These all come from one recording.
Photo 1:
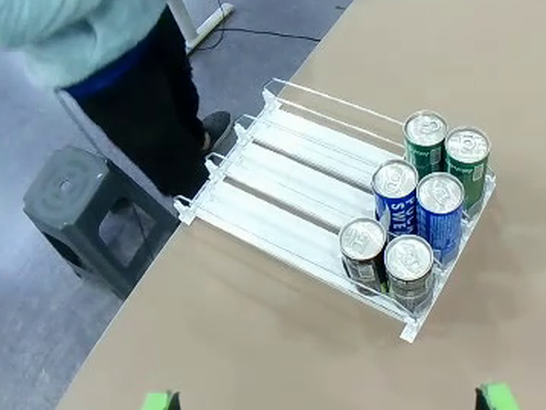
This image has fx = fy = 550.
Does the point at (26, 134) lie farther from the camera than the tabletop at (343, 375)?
Yes.
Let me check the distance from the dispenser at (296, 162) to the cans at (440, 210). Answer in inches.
Roughly 11 in.
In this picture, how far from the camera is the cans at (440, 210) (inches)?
Roughly 22 in.
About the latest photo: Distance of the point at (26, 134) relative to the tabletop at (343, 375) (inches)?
Roughly 86 in.
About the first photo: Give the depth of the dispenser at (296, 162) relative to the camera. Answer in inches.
Roughly 31 in.
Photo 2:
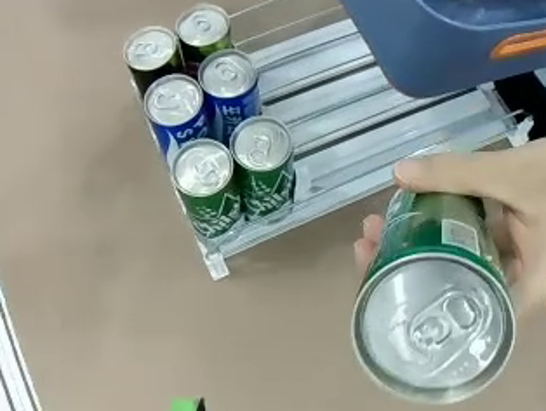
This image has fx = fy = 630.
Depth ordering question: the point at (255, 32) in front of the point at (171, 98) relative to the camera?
No.
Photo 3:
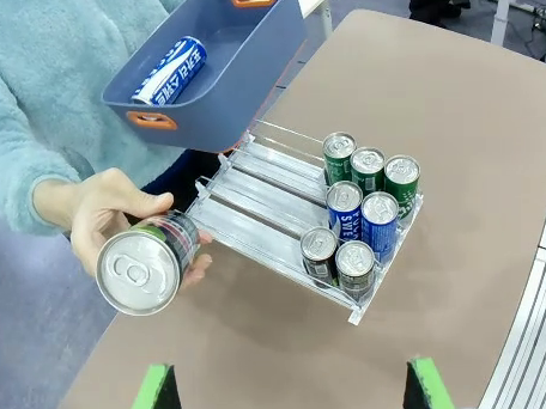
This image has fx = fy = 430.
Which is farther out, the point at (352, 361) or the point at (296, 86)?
The point at (296, 86).
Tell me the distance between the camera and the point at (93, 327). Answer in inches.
Roughly 66 in.
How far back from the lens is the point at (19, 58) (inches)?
Roughly 22 in.
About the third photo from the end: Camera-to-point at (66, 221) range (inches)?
Roughly 59 in.
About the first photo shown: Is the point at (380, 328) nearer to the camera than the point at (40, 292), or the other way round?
The point at (380, 328).
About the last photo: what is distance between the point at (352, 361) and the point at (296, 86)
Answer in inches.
Roughly 24 in.
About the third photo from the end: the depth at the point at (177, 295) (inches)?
Roughly 29 in.
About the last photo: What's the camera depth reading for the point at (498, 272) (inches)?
Roughly 25 in.
